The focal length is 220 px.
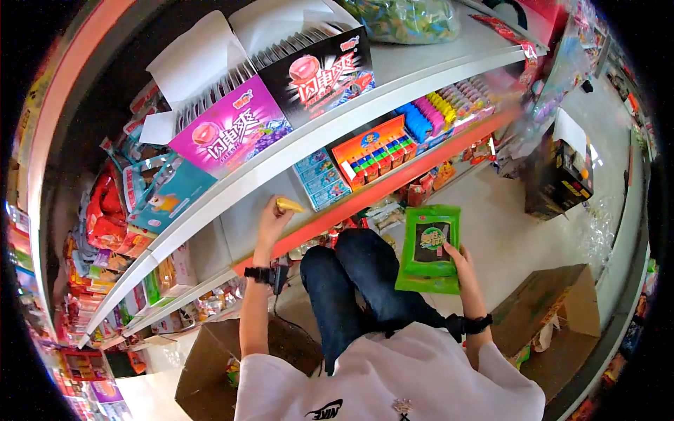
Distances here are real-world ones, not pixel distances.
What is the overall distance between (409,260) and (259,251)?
0.322 m

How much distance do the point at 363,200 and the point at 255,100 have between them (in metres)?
0.427

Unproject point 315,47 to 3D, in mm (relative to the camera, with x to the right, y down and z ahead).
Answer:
(-23, -182, 188)

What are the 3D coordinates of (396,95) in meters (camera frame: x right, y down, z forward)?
(0.092, -0.176, 0.288)

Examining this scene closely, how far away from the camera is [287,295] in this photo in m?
0.945

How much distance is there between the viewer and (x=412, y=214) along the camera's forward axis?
48.2 cm

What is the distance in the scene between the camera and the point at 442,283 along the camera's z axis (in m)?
0.405

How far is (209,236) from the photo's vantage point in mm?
628

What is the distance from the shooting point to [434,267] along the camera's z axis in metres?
0.405

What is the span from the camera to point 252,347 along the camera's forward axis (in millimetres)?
353

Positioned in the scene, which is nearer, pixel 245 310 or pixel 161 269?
pixel 245 310

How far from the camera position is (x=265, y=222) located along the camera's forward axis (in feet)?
1.572

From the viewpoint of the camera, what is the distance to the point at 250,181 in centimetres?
31.0

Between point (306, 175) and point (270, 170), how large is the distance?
0.286 m

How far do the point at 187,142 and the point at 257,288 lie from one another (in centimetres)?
32.6

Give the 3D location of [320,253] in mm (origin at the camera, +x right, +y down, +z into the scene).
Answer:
(-46, 122, 604)

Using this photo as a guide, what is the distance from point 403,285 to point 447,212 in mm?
196

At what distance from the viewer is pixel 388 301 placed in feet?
1.668

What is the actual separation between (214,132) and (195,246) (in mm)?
566
